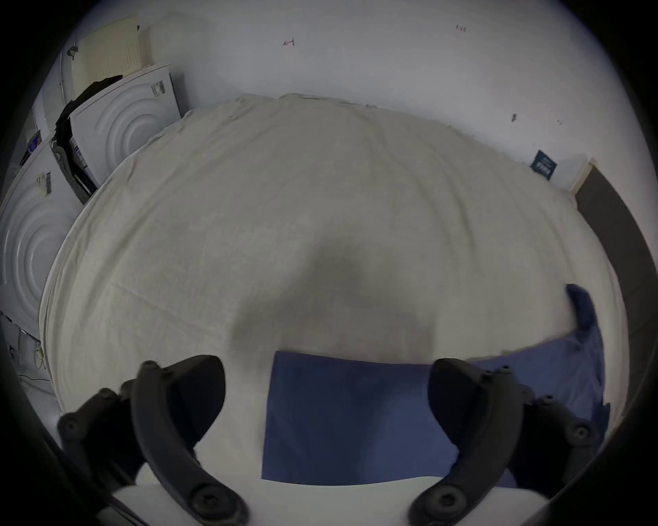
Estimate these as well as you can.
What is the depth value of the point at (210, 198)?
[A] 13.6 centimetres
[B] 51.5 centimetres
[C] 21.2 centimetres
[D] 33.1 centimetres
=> C
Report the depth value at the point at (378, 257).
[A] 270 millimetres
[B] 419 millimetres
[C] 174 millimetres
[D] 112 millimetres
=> C
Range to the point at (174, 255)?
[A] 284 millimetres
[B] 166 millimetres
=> B
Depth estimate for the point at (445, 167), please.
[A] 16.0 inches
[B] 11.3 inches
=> B
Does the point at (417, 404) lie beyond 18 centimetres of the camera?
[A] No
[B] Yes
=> A
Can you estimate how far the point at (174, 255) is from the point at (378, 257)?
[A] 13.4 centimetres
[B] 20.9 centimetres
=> B
